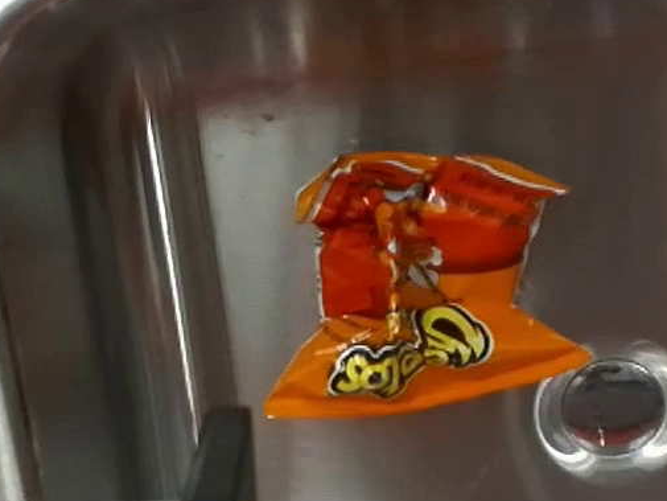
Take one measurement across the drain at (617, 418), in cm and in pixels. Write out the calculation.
Actual size ≈ 5.9 cm
Edges: (598, 345), (632, 474)
Size in the image = sqrt((632 - 598)^2 + (474 - 345)^2) = 133 px
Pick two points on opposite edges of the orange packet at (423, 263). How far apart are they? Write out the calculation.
Actual size ≈ 9.6 cm
Edges: (420, 155), (427, 407)
Size in the image = sqrt((427 - 420)^2 + (407 - 155)^2) = 252 px
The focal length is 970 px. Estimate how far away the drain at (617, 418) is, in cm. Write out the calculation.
Distance = focal length * actual size / size in the image = 970 * 5.9 / 133 = 43.0 cm
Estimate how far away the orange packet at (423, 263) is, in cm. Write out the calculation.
Distance = focal length * actual size / size in the image = 970 * 9.6 / 252 = 37.0 cm
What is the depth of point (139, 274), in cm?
38.2
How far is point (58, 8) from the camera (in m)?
0.290
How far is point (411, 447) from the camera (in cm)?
42.0
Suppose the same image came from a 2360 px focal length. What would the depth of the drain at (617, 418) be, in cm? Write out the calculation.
Distance = focal length * actual size / size in the image = 2360 * 5.9 / 133 = 104.7 cm
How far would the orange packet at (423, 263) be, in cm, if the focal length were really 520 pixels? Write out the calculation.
Distance = focal length * actual size / size in the image = 520 * 9.6 / 252 = 19.8 cm
